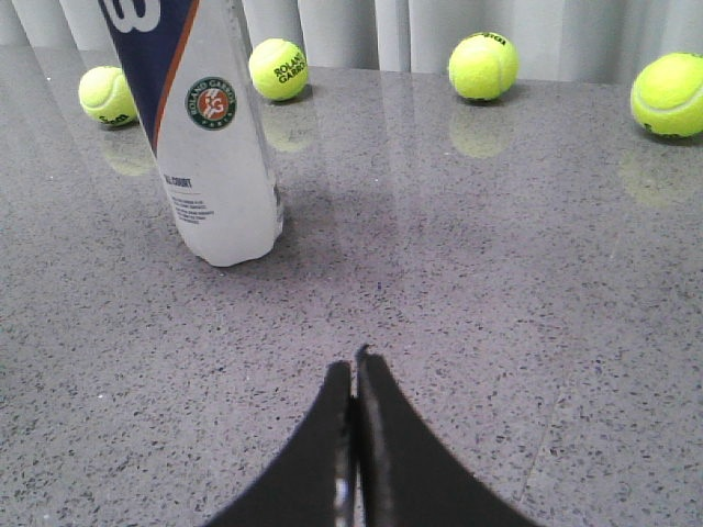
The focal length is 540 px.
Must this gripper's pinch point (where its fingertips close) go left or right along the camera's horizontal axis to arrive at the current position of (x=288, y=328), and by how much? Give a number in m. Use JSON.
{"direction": "left", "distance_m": 0.038}

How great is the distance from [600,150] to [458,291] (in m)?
0.217

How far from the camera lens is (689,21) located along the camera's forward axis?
508 millimetres

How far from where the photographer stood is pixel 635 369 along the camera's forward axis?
0.874 feet

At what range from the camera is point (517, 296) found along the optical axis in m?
0.317

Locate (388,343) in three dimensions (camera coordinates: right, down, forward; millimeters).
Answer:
(22, 51, 298)

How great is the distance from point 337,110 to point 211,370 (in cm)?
37.4

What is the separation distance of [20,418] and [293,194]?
24.7 centimetres

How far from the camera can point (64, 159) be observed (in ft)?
1.837

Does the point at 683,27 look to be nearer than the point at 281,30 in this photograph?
Yes

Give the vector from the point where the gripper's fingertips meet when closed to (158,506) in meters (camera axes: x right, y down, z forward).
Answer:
(-0.085, 0.078, 0.119)

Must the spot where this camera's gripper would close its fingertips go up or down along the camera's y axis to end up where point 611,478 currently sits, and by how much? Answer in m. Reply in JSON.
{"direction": "down", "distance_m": 0.061}

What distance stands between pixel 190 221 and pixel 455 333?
17.9 cm

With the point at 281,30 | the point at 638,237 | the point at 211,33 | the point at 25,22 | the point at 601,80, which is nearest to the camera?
the point at 211,33

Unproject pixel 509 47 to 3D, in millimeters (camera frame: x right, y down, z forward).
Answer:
(156, -197, 528)

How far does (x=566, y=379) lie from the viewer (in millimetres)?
266

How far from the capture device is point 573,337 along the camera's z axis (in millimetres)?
287

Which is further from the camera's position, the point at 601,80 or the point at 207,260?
the point at 601,80

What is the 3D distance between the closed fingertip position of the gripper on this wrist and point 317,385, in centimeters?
16.8

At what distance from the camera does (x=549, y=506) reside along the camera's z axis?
8.53 inches

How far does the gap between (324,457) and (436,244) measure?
11.87 inches

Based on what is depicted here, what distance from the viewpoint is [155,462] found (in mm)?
254

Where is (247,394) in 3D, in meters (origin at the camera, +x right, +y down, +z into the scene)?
(-0.052, 0.074, 0.280)

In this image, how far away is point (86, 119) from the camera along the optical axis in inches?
25.69

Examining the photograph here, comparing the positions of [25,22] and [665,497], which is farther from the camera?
[25,22]

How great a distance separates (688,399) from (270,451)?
193 millimetres

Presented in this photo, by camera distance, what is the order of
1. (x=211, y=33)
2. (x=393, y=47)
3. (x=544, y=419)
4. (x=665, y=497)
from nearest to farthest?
1. (x=665, y=497)
2. (x=544, y=419)
3. (x=211, y=33)
4. (x=393, y=47)
